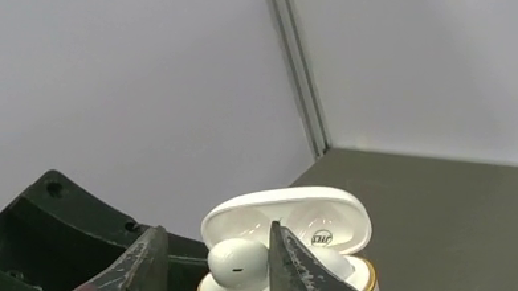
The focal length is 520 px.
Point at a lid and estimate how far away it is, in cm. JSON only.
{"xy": [326, 217], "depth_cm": 15.7}
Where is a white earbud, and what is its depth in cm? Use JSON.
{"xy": [237, 262], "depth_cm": 15.4}
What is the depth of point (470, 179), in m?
0.702
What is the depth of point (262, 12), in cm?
83.2
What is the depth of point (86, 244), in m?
0.185
